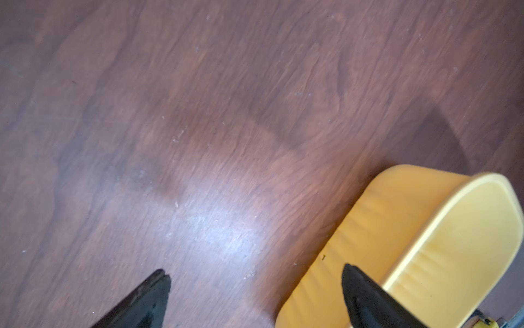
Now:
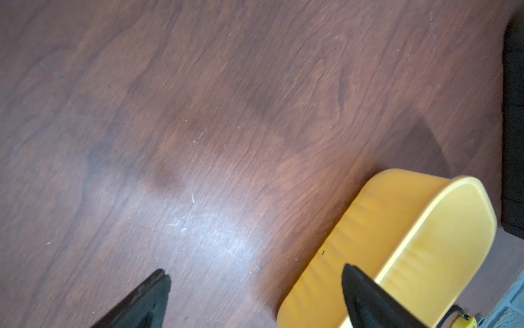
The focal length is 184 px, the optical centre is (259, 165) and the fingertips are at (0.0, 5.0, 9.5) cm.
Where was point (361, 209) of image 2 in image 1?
[365, 210]
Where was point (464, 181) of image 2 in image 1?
[487, 178]
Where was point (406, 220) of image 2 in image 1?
[416, 224]
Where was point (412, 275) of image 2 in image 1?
[425, 280]
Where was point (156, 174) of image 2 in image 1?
[134, 177]
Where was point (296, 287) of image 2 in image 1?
[295, 292]
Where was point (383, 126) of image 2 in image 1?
[391, 118]
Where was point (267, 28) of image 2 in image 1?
[251, 9]
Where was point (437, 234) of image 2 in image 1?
[455, 236]
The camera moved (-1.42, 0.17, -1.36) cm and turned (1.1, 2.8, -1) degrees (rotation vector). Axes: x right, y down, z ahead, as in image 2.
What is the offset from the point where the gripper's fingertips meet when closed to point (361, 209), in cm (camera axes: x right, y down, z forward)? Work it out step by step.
Same point in image 1: (365, 210)
Lens distortion: small
Corrected for the turn = (365, 210) rotated by (-1.1, -2.8, 1) degrees = (353, 214)
Disparity in x = 353 - 361 = -8 px, too small to triangulate
Depth by eye ≈ 18.5 cm
Right of the camera ≈ 10.3 cm
Down from the camera ≈ 4.1 cm
Offset = (right, down, depth) - fingertips = (10.3, 4.1, 18.5) - (0.0, 5.0, 9.5) = (10.3, -0.9, 9.0) cm
Would the fingertips close on that exact spot? no
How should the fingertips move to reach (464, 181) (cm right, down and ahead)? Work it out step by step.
Same point in image 1: (487, 178)
Lens distortion: small
Corrected for the turn = (487, 178) rotated by (-1.1, -2.8, 1) degrees = (466, 184)
Disparity in y = 184 - 181 = 3 px, too small to triangulate
Depth by eye ≈ 15.9 cm
Right of the camera ≈ 17.9 cm
Down from the camera ≈ 1.3 cm
Offset = (right, down, depth) - fingertips = (17.9, 1.3, 15.9) - (0.0, 5.0, 9.5) = (17.9, -3.7, 6.4) cm
Would the fingertips close on that exact spot? no
